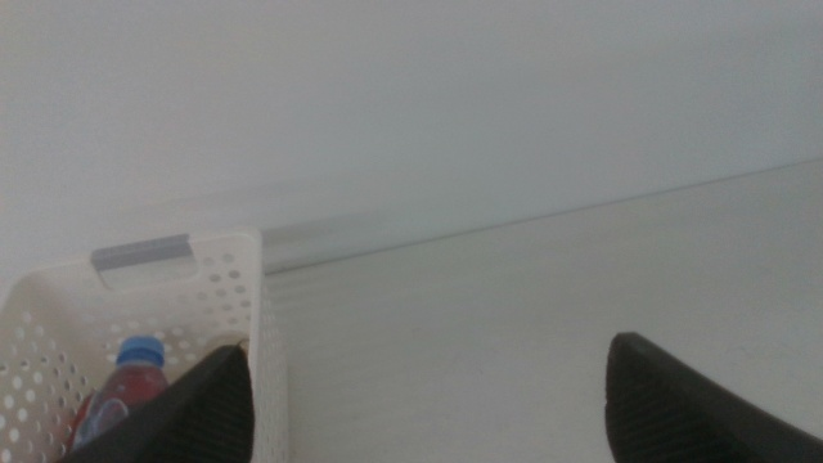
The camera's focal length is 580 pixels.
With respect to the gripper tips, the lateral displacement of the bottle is 20.3 cm left.
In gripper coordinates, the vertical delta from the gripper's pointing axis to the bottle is 18.3 cm down.
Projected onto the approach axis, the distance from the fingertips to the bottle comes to 25.6 cm.
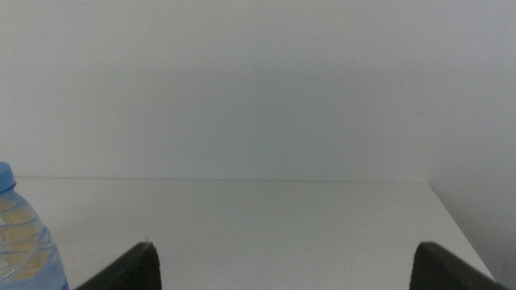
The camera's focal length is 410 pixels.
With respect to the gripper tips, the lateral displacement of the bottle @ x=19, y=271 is 17.2 cm left.
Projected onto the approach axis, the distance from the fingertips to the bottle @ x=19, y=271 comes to 13.4 cm.
